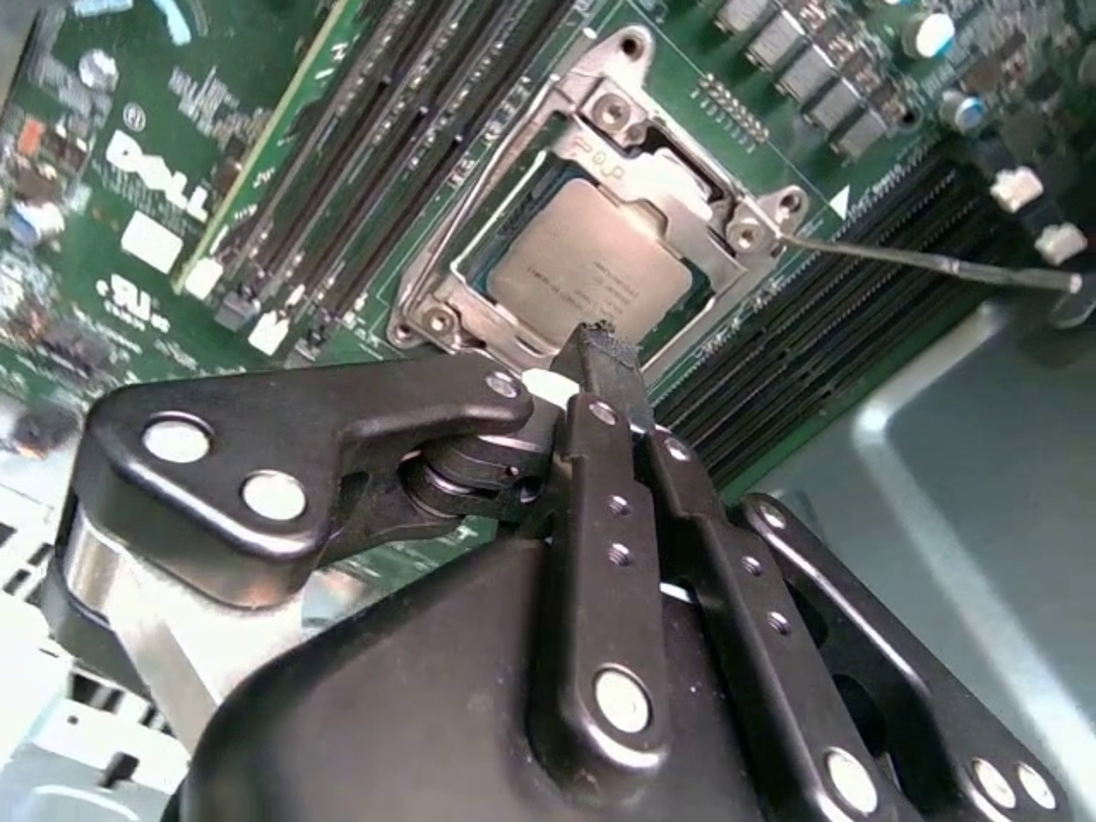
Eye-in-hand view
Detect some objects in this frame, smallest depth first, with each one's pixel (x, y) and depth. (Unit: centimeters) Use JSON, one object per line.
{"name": "cylindrical capacitor", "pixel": [927, 35], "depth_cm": 14.6}
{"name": "black RAM slot", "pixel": [420, 36], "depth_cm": 15.0}
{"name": "black RAM slot", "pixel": [478, 35], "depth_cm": 15.0}
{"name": "cylindrical capacitor", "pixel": [959, 112], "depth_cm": 15.4}
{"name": "cylindrical capacitor", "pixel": [98, 71], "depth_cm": 15.6}
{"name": "black RAM slot", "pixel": [444, 161], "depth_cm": 16.5}
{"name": "cylindrical capacitor", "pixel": [31, 225], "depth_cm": 16.8}
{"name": "black RAM slot", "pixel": [242, 242], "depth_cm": 17.0}
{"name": "black RAM slot", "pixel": [816, 343], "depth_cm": 19.4}

